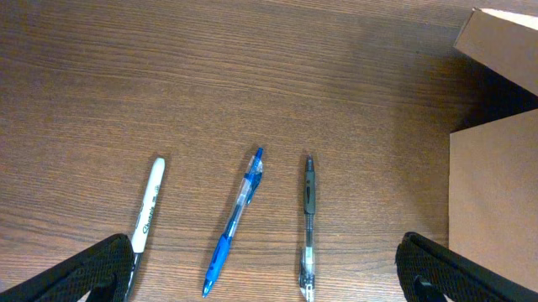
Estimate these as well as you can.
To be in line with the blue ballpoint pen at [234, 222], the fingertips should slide three centimetres left.
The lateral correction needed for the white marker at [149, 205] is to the left.
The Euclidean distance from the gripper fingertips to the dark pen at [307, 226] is eighteen centimetres.
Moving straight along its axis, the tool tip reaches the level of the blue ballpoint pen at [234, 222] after thirteen centimetres.
